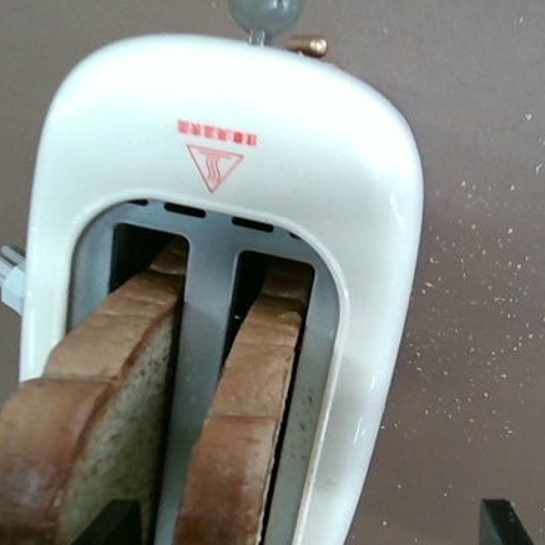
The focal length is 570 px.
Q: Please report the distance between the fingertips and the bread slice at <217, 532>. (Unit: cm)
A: About 4.4 centimetres from the bread slice at <217, 532>.
